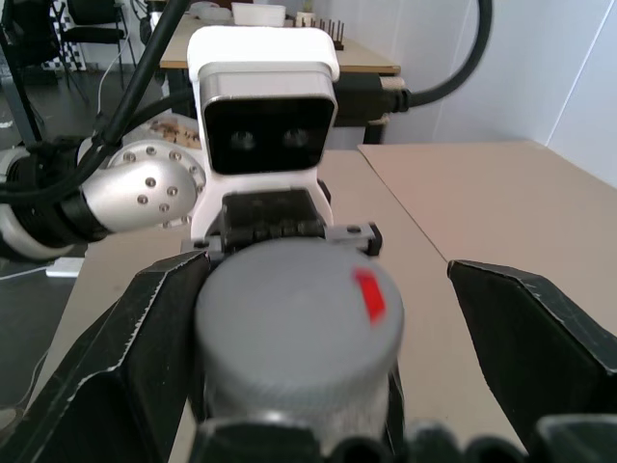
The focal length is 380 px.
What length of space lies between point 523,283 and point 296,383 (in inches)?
1.88

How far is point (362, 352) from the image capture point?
74 mm

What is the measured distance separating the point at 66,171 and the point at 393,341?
8.10 inches

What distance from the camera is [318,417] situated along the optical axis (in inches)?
2.72

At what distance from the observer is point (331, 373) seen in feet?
0.23

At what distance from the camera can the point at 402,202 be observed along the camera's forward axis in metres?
0.55

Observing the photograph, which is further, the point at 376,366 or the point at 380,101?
the point at 380,101

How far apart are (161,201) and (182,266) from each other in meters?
0.14

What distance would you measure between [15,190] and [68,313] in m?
0.18

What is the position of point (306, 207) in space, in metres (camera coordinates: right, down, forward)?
(0.001, -0.009, 0.141)

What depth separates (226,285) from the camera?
88 millimetres

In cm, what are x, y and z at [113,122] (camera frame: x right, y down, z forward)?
(-6.9, -4.0, 13.6)

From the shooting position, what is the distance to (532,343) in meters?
0.07

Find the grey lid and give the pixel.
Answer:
(299, 322)

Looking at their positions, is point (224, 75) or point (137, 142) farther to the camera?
point (137, 142)

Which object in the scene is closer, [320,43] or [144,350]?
[144,350]

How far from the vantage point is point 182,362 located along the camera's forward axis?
75 millimetres

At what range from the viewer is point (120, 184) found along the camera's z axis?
0.662ft
